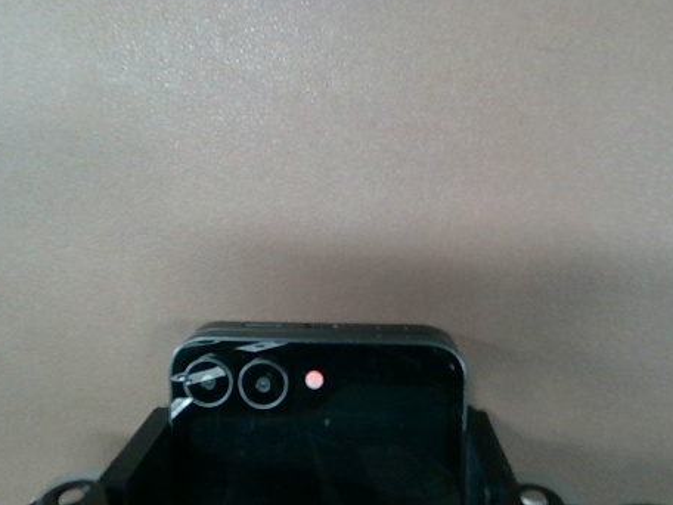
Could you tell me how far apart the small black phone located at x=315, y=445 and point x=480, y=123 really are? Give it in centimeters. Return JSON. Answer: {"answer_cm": 8.9}
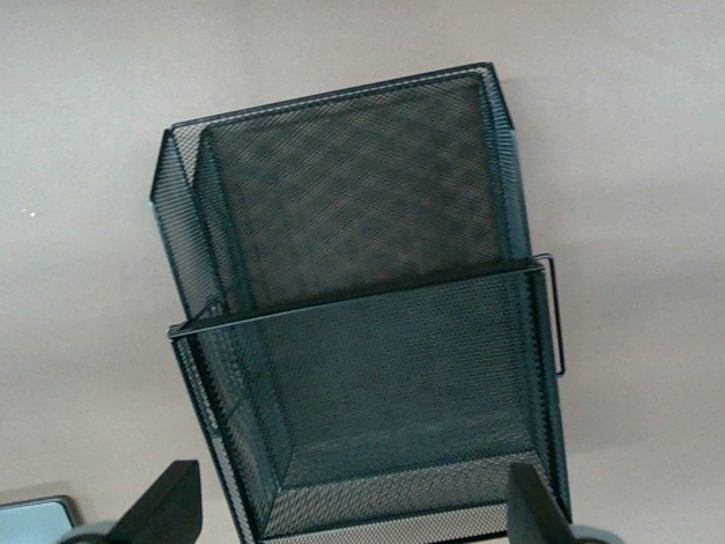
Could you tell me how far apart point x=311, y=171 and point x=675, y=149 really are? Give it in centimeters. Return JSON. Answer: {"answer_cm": 31.9}
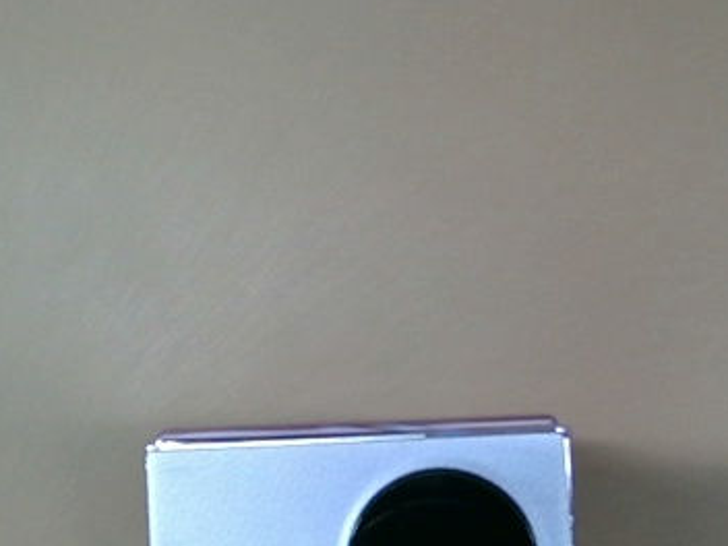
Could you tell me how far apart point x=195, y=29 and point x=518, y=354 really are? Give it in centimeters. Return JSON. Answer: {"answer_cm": 11.5}
